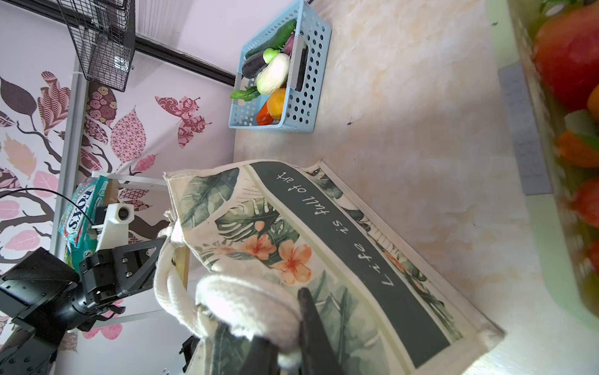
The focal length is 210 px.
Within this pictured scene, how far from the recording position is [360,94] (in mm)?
336

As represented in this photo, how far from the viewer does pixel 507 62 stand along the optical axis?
14.1 centimetres

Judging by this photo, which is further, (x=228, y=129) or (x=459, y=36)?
(x=228, y=129)

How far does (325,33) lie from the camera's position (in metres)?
0.39

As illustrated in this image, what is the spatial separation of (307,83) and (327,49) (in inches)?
3.04

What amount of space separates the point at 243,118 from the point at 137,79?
405 millimetres

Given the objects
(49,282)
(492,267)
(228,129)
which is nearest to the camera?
(492,267)

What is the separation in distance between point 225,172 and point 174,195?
0.07 m

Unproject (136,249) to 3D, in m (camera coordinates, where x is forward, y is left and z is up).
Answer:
(0.317, 0.249, -0.089)

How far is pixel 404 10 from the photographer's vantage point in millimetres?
288

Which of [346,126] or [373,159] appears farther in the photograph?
[346,126]

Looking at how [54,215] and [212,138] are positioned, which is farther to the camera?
[212,138]

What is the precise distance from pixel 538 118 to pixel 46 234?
913 millimetres

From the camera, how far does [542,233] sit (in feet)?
0.42

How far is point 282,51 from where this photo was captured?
42.6 cm

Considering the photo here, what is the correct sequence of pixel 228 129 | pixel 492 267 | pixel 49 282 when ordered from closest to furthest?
pixel 492 267 → pixel 49 282 → pixel 228 129

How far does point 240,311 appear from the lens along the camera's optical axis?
0.233 ft

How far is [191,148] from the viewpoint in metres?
0.75

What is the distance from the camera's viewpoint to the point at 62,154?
0.53 metres

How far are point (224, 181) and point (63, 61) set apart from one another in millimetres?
737

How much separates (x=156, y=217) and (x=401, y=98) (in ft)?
2.47

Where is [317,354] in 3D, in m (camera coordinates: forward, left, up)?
(0.062, -0.005, -0.044)

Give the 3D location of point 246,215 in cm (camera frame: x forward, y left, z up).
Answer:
(18.9, 4.8, -2.3)
